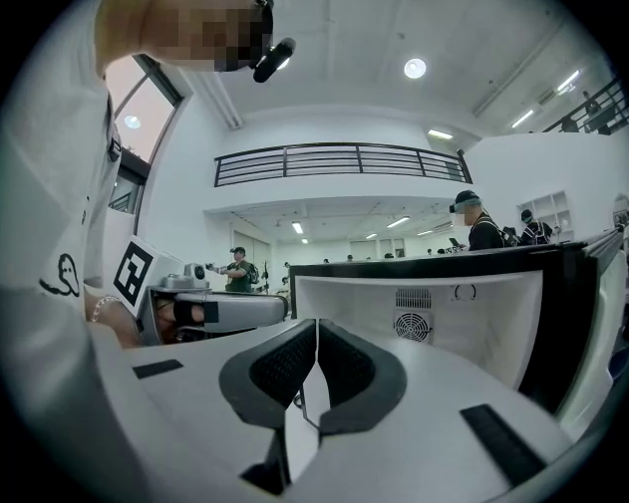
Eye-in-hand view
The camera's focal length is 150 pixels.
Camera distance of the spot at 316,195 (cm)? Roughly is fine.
Around 263 centimetres.
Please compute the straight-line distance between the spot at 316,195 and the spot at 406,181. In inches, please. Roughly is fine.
Somewhere around 72 inches.
